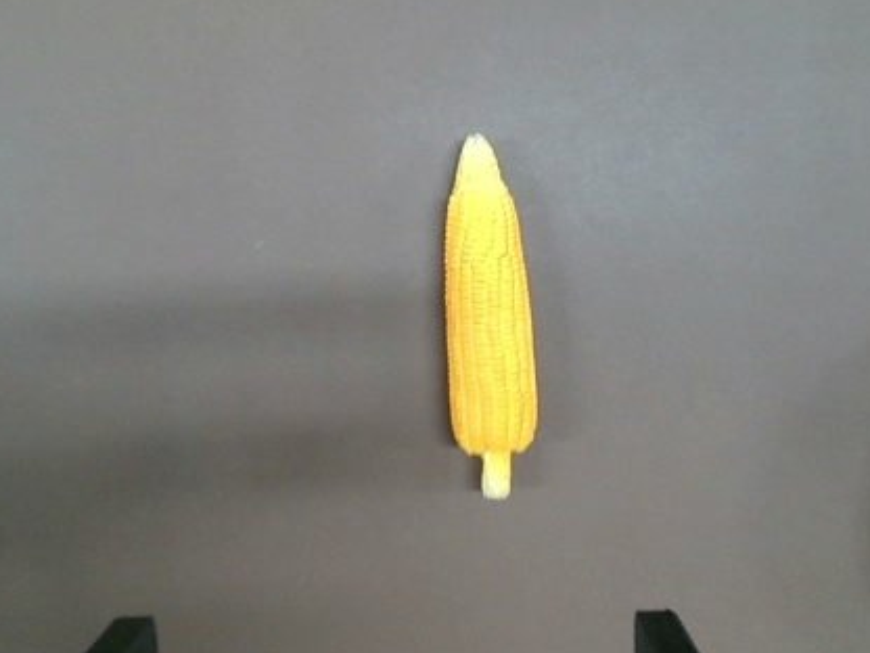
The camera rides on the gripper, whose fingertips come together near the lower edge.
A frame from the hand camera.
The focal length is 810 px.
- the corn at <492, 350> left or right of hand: Right.
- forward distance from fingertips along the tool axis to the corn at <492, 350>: 28.3 cm.
